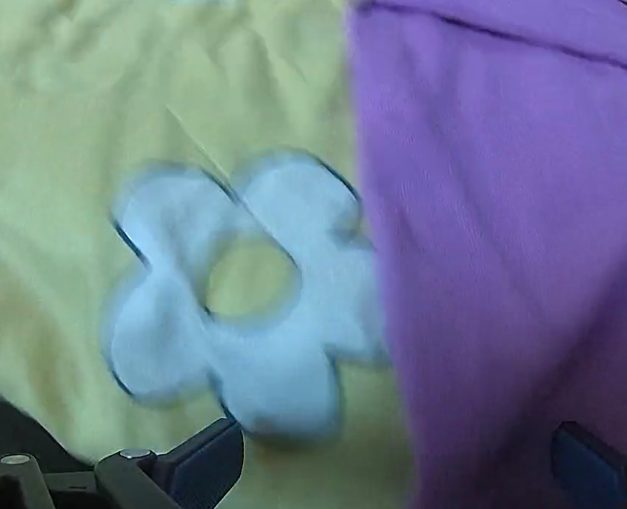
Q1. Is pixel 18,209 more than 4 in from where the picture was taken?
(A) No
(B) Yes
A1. B

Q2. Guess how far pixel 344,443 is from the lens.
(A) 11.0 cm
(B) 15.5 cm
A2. B

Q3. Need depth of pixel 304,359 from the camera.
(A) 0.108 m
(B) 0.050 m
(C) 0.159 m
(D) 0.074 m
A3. C

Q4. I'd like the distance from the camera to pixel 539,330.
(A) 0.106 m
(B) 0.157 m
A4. B

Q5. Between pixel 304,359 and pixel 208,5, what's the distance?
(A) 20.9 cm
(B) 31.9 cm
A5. A

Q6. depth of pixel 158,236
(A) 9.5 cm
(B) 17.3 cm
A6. B

